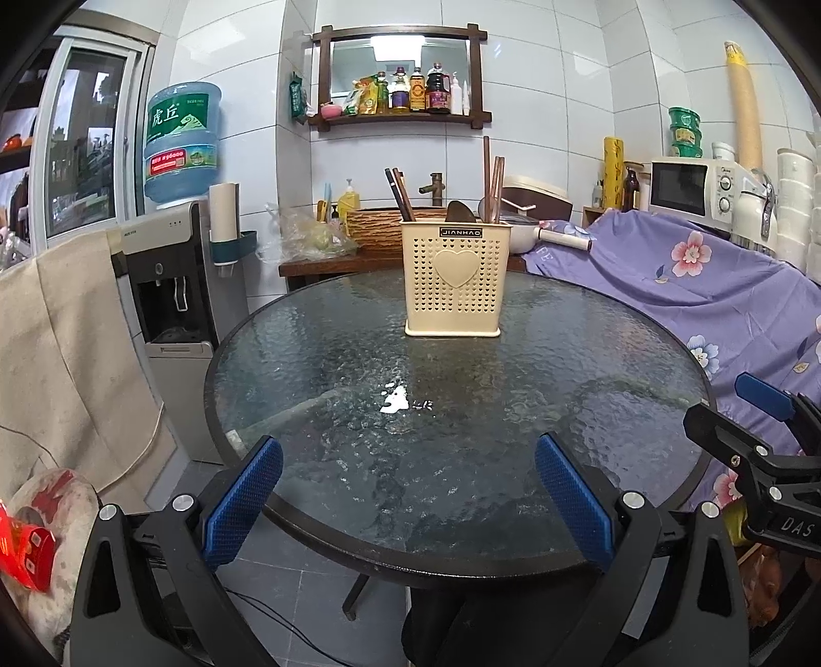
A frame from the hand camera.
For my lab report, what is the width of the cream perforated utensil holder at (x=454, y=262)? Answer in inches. 5.1 in.
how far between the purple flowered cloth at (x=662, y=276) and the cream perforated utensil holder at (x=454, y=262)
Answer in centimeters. 81.8 cm.
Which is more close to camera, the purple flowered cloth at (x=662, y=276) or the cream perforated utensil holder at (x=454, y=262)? The cream perforated utensil holder.
